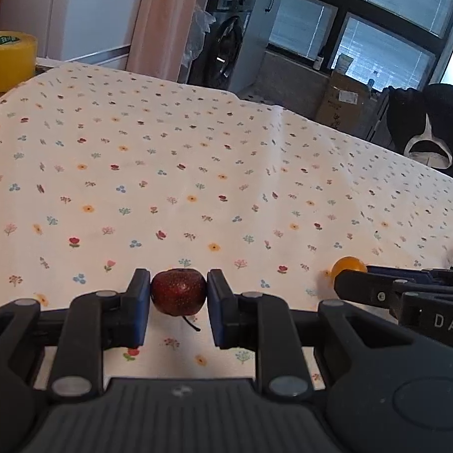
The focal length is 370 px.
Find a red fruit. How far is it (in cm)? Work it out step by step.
Location: (177, 289)
Endpoints: (178, 268), (178, 316)
Size in the image = 316 - 268 = 48 px
True size ≈ 1.9 cm
Depth = focal length * true size / size in the image = 370 * 1.9 / 48 = 14.6 cm
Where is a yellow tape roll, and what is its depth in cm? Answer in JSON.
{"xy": [3, 56], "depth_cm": 34.0}
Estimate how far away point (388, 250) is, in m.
0.289
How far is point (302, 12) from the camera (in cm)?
247.5
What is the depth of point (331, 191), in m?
0.343
